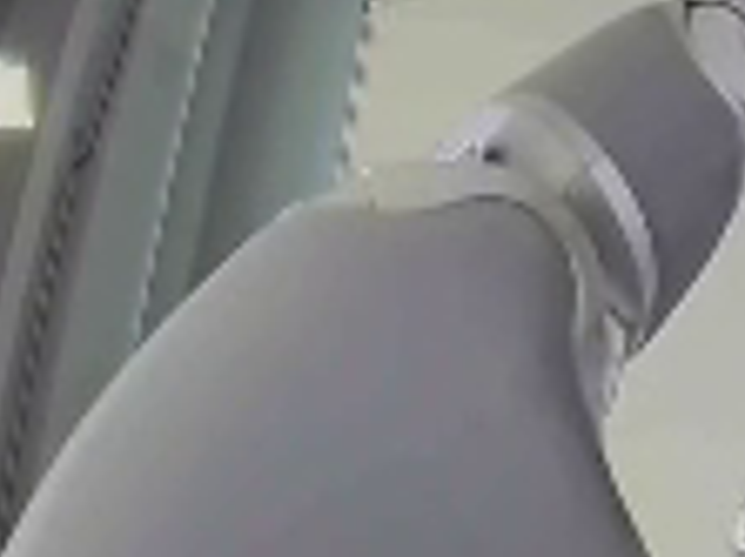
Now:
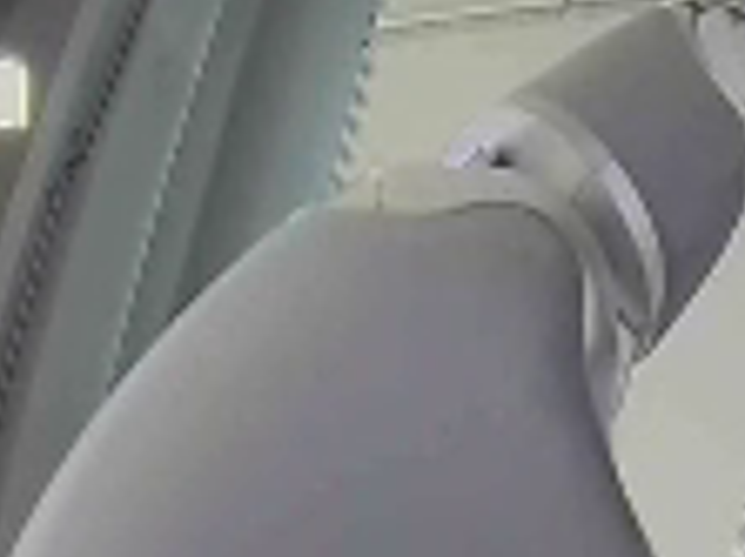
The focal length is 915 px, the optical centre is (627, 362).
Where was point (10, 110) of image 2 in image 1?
[14, 112]
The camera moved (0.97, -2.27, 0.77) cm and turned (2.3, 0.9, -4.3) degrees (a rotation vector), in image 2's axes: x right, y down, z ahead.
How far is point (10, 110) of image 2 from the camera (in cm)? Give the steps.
Same point in image 1: (14, 112)
Lens distortion: too large to triangulate
Depth by eye ≈ 147.3 cm
